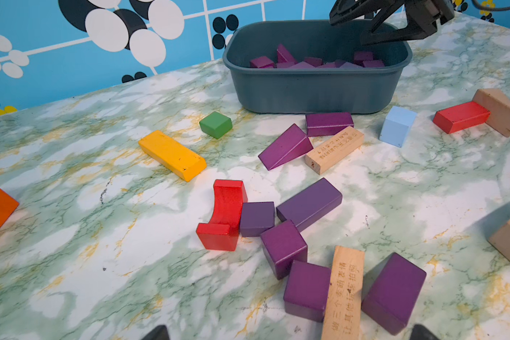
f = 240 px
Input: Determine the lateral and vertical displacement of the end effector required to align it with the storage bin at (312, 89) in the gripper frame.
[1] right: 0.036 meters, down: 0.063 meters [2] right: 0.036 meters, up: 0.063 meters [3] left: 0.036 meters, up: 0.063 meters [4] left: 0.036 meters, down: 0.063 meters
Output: 2
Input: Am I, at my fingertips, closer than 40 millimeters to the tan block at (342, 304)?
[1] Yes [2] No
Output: 2
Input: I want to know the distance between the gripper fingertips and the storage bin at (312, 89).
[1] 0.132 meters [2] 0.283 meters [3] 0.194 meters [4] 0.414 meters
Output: 2
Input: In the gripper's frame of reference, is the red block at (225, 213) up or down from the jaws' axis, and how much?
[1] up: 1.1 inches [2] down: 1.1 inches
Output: 2
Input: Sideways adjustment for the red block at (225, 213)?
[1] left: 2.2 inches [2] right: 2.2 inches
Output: 1
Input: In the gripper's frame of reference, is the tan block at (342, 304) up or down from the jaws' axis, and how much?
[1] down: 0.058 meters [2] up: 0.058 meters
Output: 1
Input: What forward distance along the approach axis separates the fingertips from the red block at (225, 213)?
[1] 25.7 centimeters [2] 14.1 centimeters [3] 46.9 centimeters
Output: 2
